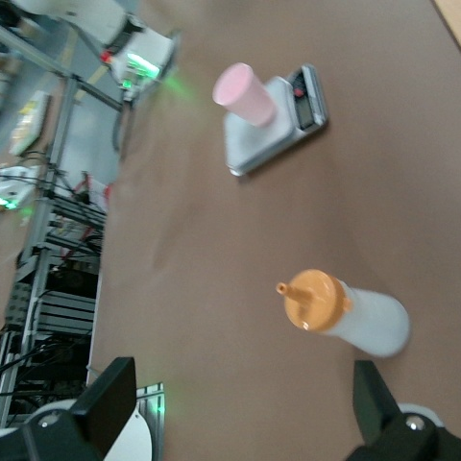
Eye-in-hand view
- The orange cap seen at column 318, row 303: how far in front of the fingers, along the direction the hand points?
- It's 15.3 cm.
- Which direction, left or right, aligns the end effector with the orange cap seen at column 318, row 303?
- For the orange cap seen at column 318, row 303, it's right.
